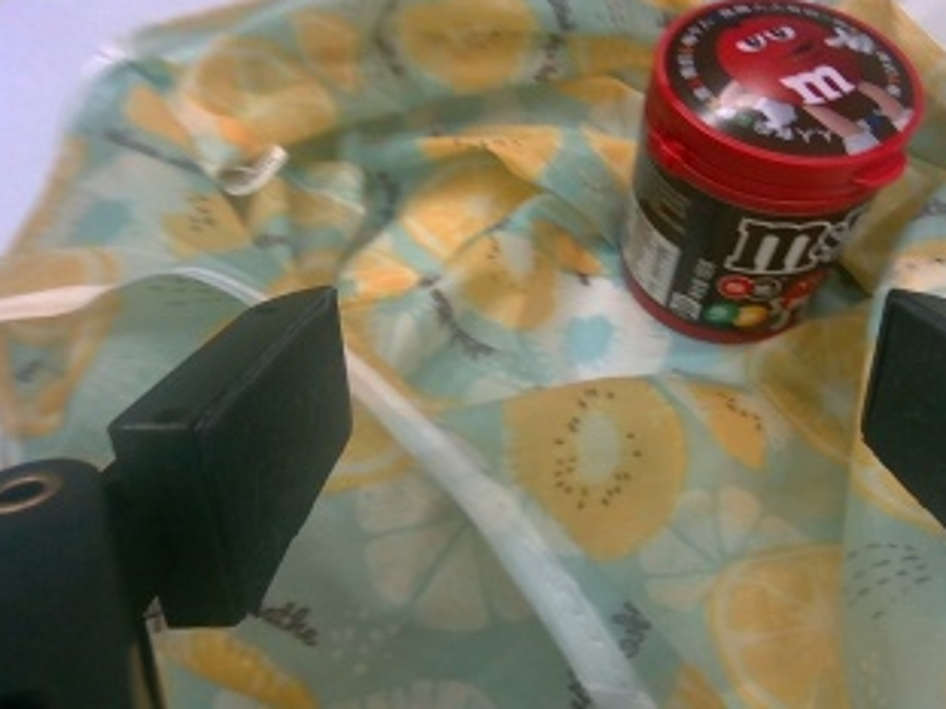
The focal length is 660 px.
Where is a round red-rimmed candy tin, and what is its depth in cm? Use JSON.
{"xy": [783, 89], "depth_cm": 15.0}
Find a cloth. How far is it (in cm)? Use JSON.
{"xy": [612, 530], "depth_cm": 14.9}
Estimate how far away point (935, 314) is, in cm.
8.6
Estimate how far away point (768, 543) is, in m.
0.155
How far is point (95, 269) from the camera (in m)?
0.132
